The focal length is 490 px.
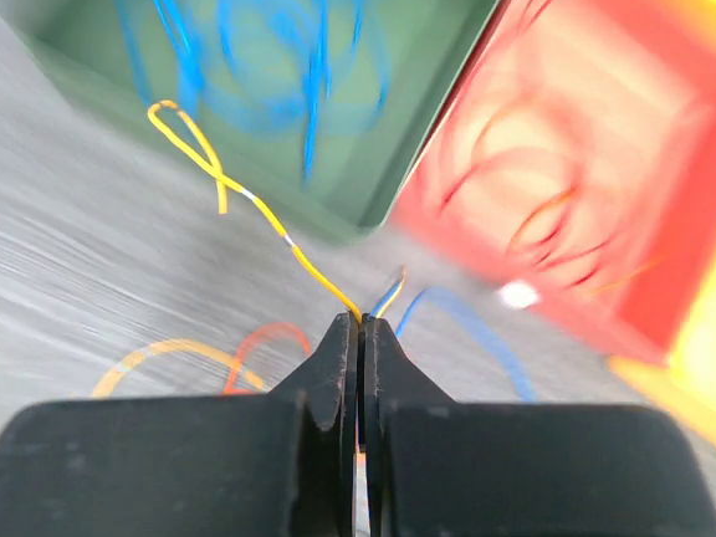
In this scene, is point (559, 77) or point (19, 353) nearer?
point (19, 353)

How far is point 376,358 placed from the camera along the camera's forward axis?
4.18 inches

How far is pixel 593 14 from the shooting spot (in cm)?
31.7

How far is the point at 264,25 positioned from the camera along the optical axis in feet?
0.938

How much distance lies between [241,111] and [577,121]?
0.220 meters

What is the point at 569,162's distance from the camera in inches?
12.68

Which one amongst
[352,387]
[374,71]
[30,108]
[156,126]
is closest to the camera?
[352,387]

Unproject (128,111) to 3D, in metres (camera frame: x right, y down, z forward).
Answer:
(-0.102, -0.070, 0.220)

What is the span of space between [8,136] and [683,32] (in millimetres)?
391

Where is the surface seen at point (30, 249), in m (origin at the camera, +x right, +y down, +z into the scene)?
(-0.163, -0.010, 0.246)

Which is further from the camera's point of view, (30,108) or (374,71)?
(374,71)

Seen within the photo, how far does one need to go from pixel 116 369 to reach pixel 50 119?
0.437 ft

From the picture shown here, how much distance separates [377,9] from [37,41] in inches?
7.48

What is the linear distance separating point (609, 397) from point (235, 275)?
0.852ft

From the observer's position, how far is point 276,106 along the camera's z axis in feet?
0.930

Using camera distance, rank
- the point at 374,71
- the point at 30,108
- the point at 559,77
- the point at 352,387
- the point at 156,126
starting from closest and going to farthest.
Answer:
the point at 352,387 → the point at 156,126 → the point at 30,108 → the point at 374,71 → the point at 559,77

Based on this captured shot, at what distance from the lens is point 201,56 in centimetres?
27.5

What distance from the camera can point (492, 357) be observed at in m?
0.305

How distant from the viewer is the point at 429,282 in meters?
0.299

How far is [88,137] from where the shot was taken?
0.846 ft

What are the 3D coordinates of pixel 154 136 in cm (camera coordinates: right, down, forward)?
(-9.9, -6.5, 24.0)

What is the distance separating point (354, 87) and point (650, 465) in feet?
0.967

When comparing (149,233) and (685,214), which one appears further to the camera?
(685,214)
